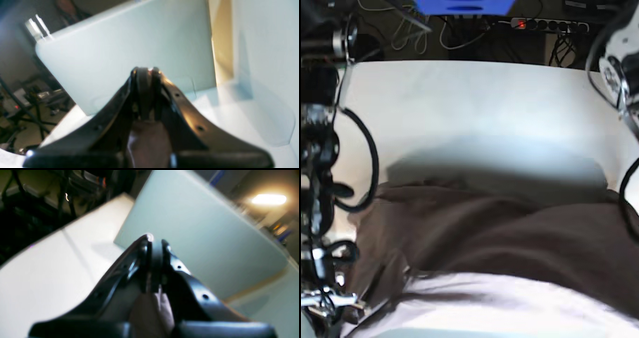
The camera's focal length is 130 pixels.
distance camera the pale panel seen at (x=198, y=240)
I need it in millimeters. 599 mm
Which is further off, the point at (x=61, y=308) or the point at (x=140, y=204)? the point at (x=140, y=204)
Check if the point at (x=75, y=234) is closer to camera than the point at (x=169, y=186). no
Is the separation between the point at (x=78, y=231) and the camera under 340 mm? no
